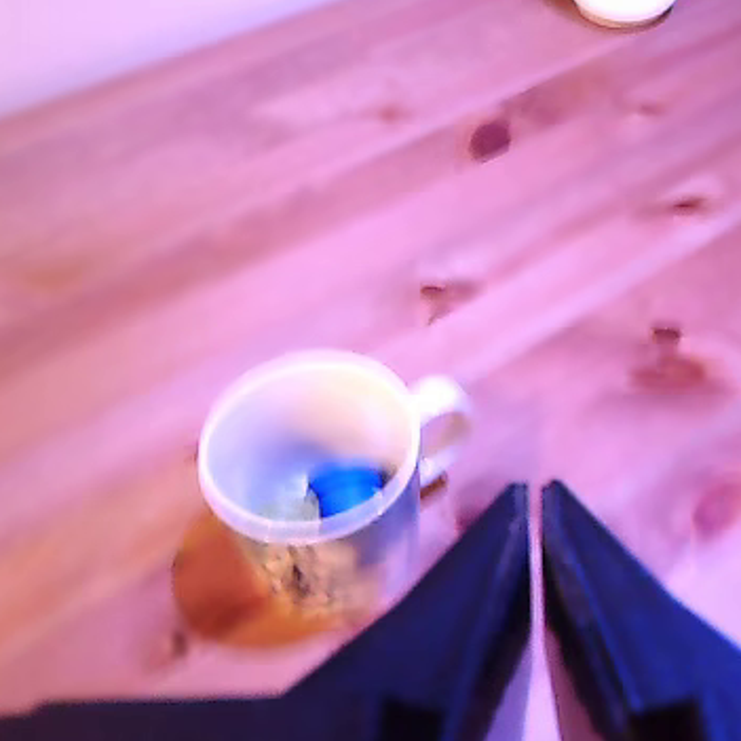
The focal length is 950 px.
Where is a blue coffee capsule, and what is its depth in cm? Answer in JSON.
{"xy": [345, 486], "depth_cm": 40.1}
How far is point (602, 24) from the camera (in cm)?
71.8
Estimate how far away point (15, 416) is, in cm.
47.0
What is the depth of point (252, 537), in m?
0.349
